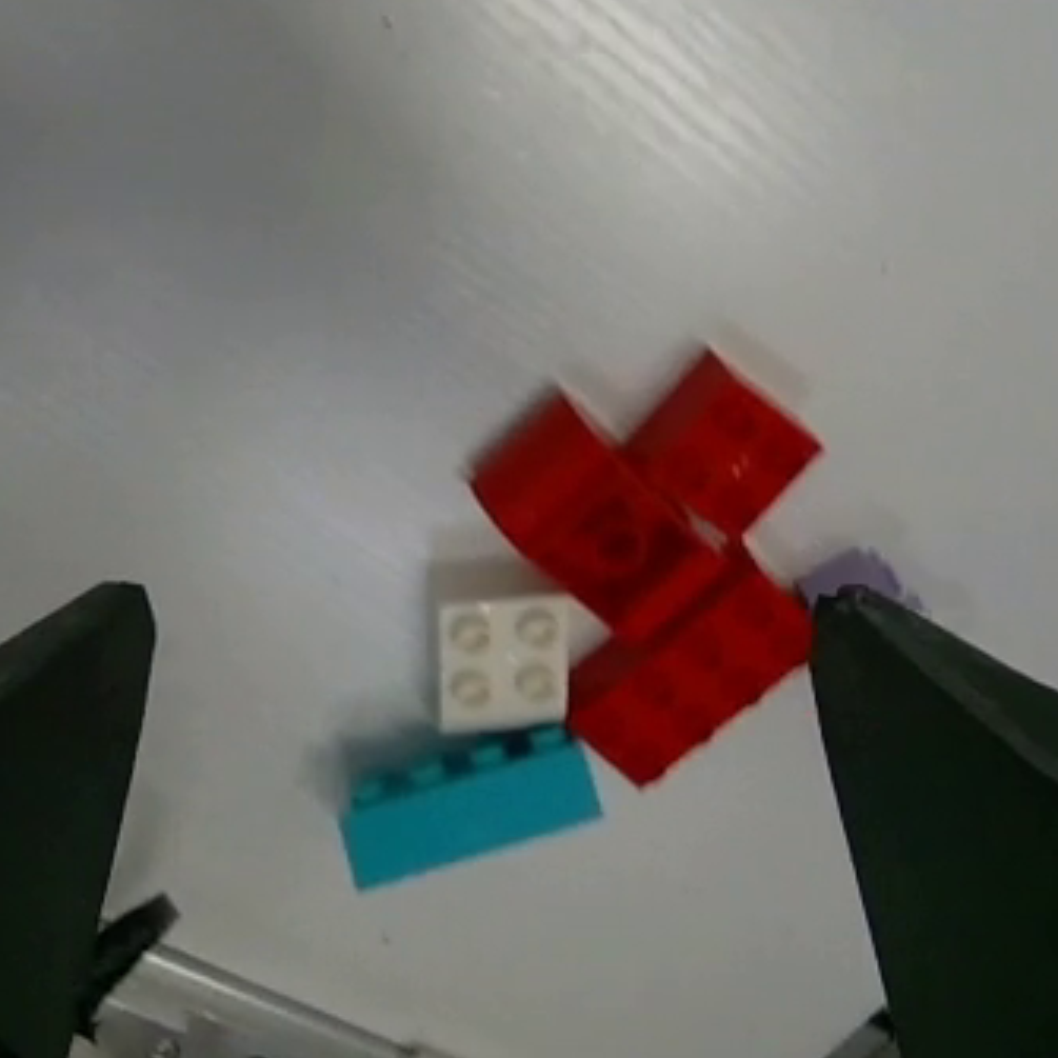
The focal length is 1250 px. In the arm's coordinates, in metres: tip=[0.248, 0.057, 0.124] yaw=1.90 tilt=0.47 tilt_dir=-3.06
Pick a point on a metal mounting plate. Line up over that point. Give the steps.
Metal mounting plate: at (225, 1043)
Spot straight below the gripper: (405, 276)
Error right in the image: about -0.059 m
Error up in the image: about -0.220 m
Image right, in the arm's axes = (cos(yaw), sin(yaw)) = (cos(1.90), sin(1.90)) = (-0.323, 0.946)
Image up, in the arm's axes = (-sin(yaw), cos(yaw)) = (-0.946, -0.323)
Move = error right * image right + error up * image up = -0.059 * (-0.323, 0.946) + (-0.220) * (-0.946, -0.323) = (0.227, 0.015) m
Goal = tip + move = (0.248, 0.057) + (0.227, 0.015) = (0.475, 0.072) m
Length of the move = sqrt(0.227^2 + 0.015^2) = 0.227 m
Already lined up (within 0.02 m)? 0.227 >= 0.02, so no
